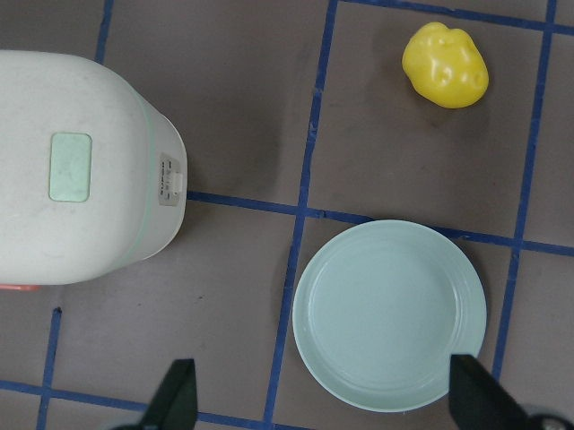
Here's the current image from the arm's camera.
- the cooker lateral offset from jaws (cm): 15 left
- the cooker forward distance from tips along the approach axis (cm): 12
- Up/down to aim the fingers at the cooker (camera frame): up
